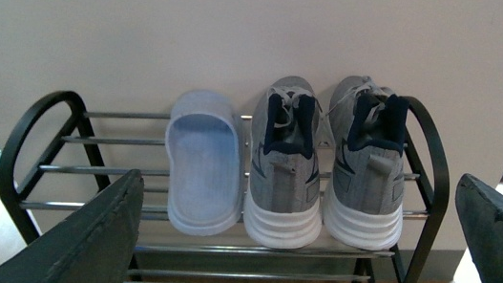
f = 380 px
[request] Which way must you shift to be aligned with the shoe rack at 421,179: left or right?
(A) left
(B) right
[reply] B
[request] How far must the end effector move forward until its tips are level with the shoe rack at 421,179?
(A) 259 millimeters
(B) 138 millimeters
[reply] A
